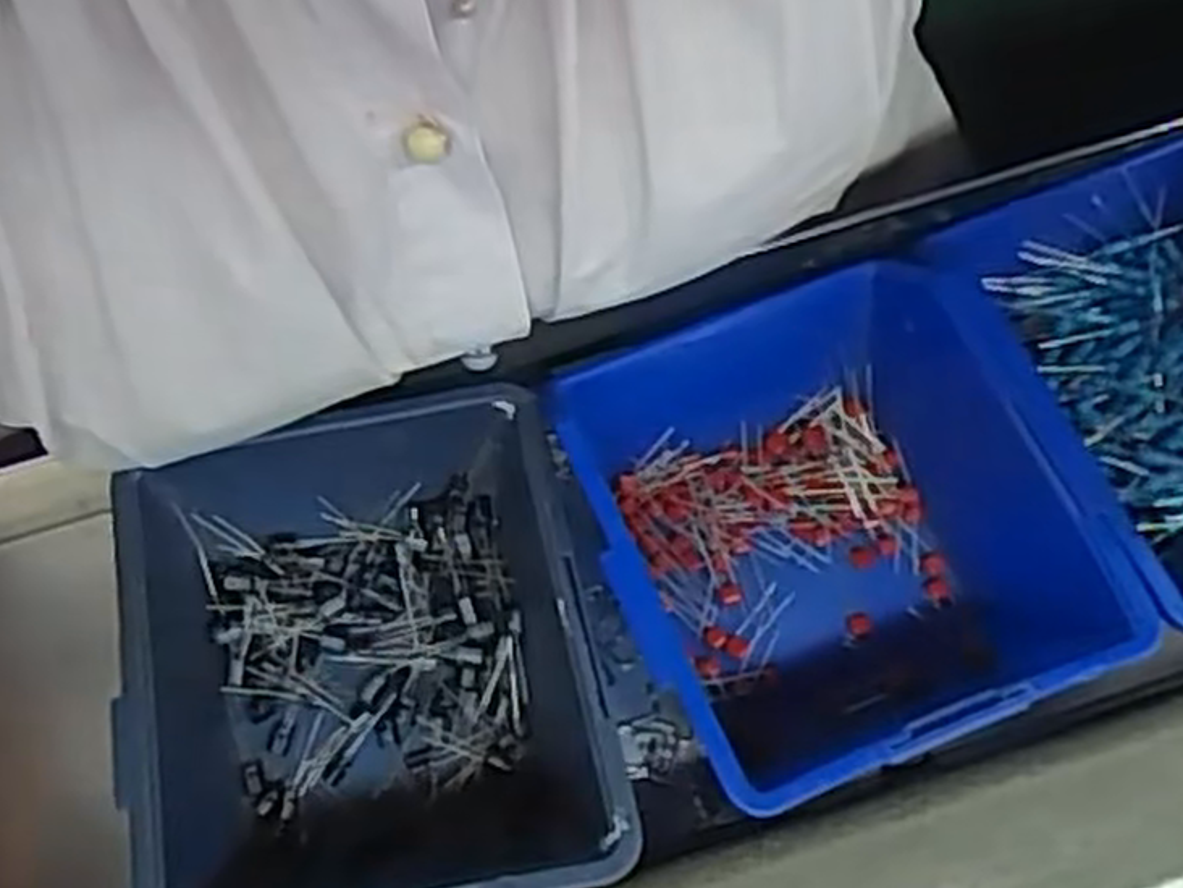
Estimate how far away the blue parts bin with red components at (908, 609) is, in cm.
35.2
